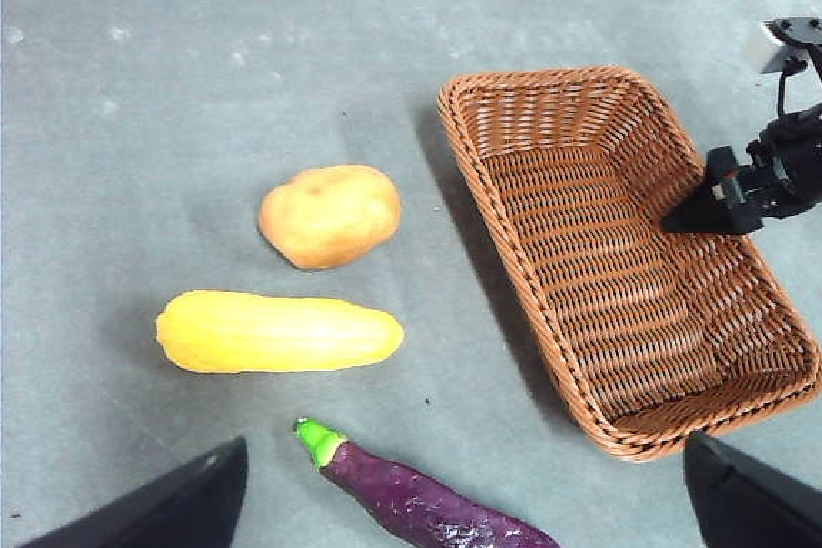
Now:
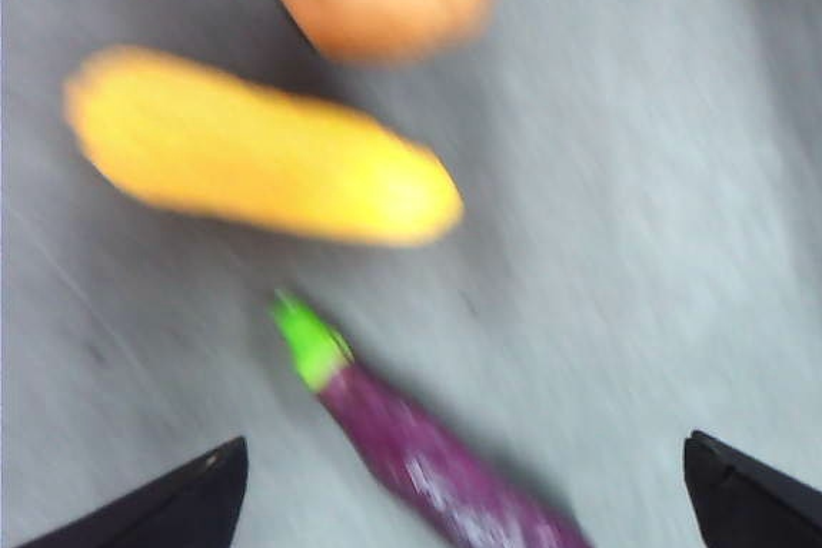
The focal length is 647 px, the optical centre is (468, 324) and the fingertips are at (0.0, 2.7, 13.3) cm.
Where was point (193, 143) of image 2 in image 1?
[234, 330]
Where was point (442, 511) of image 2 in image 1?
[437, 532]
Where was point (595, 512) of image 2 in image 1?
[552, 524]
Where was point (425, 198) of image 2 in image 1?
[383, 335]
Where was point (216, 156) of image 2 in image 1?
[249, 335]
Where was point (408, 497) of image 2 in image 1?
[410, 529]
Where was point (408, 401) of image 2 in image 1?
[396, 463]
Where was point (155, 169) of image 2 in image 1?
[209, 353]
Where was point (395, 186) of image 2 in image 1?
[361, 330]
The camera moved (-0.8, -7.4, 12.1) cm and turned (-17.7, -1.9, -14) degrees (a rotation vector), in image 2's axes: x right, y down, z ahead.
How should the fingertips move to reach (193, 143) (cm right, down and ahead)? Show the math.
In image 1: (234, 330)
Lens distortion: small
Corrected for the turn = (234, 330) rotated by (17.7, 1.9, 14) degrees = (276, 69)
Parallax in x = 276 - 193 = 83 px
Pixels from centre = 276 - 468 = -192 px
Depth = (focal length * move right - pixels from centre * move ahead) / parallax = (647 * (-0.8) - (-192) * 12.1) / 83 = (-517.6 - (-2323.2)) / 83 = 1805.6 / 83 = 21.8 cm
Right of the camera = (x - centre x) * depth / focal length = (193 - 468) * 21.8 / 647 = -9.3 cm
Down from the camera = (y - centre y) * depth / focal length = (143 - 324) * 21.8 / 647 = -6.1 cm
From the fingertips = (right, down, depth) - fingertips = (-9.3, -6.1, 21.8) - (0.0, 2.7, 13.3) = (-9.3, -8.8, 8.5) cm
Would closing now pinch that exact spot? no
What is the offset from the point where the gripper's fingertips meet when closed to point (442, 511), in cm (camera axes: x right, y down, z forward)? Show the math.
In image 1: (437, 532)
Lens distortion: small
Corrected for the turn = (437, 532) rotated by (17.7, 1.9, 14) degrees = (436, 317)
Parallax in y = 317 - 511 = -194 px
Pixels from centre = 317 - 324 = -7 px
Depth = (focal length * move down - pixels from centre * move ahead) / parallax = (647 * (-7.4) - (-7) * 12.1) / (-194) = (-4787.8 - (-84.7)) / (-194) = -4703.1 / (-194) = 24.2 cm
Right of the camera = (x - centre x) * depth / focal length = (442 - 468) * 24.2 / 647 = -1.0 cm
Down from the camera = (y - centre y) * depth / focal length = (511 - 324) * 24.2 / 647 = 7.0 cm
From the fingertips = (right, down, depth) - fingertips = (-1.0, 7.0, 24.2) - (0.0, 2.7, 13.3) = (-1.0, 4.3, 10.9) cm
Would closing now pinch that exact spot? no
